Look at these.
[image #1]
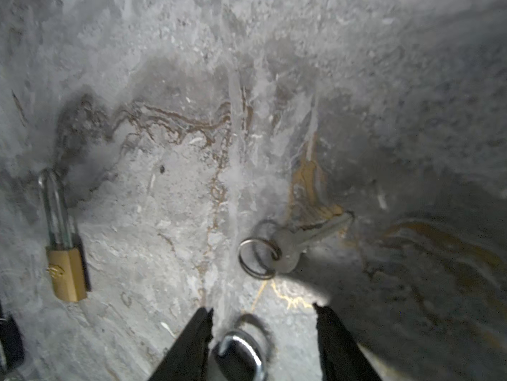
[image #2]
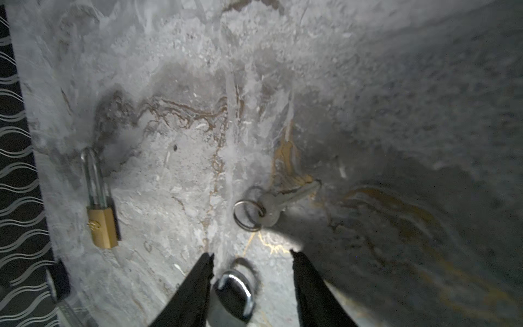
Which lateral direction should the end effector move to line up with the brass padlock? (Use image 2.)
Left.
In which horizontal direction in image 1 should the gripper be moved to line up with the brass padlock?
Left.
